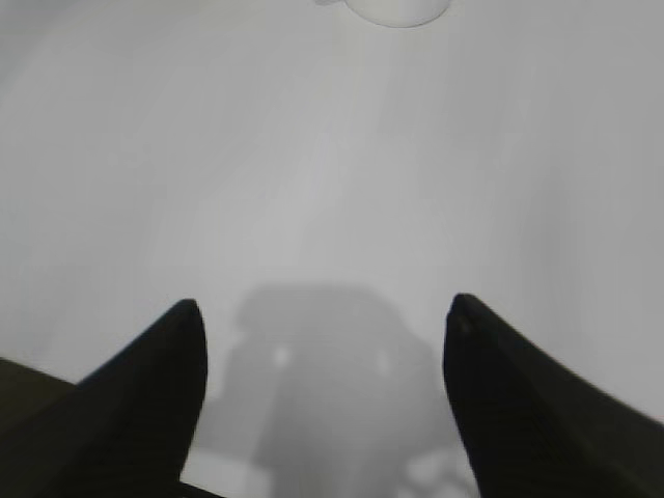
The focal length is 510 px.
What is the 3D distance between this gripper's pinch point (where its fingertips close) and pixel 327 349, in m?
0.148

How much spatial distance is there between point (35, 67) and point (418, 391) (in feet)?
1.032

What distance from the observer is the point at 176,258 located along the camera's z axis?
11.14 inches

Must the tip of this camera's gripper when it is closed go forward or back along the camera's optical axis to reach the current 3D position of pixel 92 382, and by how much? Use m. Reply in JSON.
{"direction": "back", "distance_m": 0.037}

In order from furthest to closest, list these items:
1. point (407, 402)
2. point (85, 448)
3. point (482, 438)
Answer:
point (407, 402)
point (482, 438)
point (85, 448)

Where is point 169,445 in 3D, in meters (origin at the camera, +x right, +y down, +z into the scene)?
(-0.031, 0.040, 0.096)

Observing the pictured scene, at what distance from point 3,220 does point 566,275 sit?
318mm

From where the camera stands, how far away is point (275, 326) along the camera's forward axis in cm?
26.9

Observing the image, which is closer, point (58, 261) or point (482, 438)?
point (482, 438)

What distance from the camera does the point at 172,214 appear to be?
0.968 ft

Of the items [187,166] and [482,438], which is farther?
[187,166]

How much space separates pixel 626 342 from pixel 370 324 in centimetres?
13.6

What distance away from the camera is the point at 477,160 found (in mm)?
319

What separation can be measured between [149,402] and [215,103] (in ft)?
0.894

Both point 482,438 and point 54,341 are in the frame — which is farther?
point 54,341

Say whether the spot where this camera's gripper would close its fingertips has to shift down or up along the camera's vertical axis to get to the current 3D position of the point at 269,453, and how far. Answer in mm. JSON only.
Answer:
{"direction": "down", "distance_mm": 80}

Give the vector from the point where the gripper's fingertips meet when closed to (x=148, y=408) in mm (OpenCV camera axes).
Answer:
(-30, 5, -35)

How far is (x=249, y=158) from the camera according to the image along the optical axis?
314 millimetres

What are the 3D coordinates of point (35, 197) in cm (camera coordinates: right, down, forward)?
(-17.2, -1.9, 29.6)

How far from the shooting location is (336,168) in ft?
1.028

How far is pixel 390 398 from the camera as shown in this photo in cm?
25.5

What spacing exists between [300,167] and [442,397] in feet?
0.506

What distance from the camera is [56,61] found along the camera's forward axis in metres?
0.341

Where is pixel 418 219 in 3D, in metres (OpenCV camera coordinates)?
(0.050, -0.006, 0.299)

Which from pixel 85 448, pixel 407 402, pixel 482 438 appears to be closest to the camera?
pixel 85 448

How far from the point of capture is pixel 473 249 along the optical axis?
0.959 feet

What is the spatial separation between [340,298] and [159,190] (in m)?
0.125
